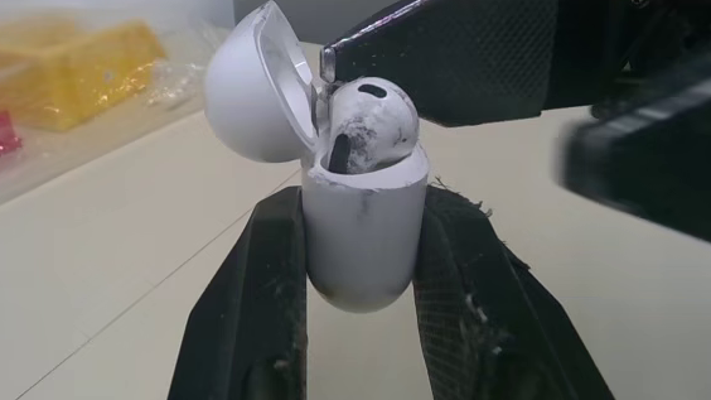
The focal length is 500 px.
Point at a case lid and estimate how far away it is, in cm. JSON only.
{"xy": [256, 82], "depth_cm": 7.0}
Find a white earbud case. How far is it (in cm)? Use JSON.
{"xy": [366, 235], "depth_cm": 7.3}
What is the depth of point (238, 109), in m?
0.070
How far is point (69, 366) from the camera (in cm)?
23.1
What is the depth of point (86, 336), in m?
0.249
